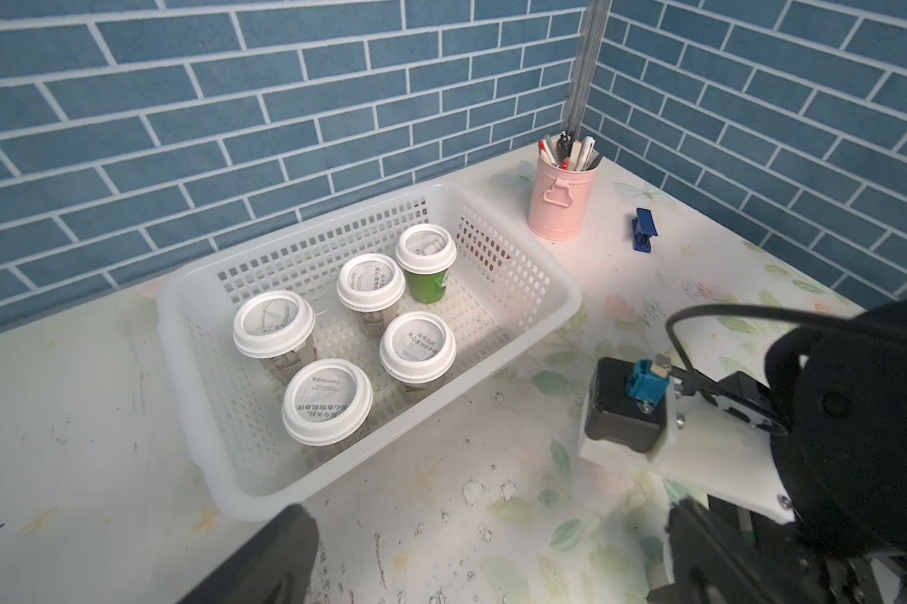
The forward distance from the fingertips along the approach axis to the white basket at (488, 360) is 20.8 centimeters.
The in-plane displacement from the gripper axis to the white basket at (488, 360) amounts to 0.2 centimeters to the left and 11.0 centimeters down.
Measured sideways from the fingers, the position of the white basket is 0.2 centimeters to the left.
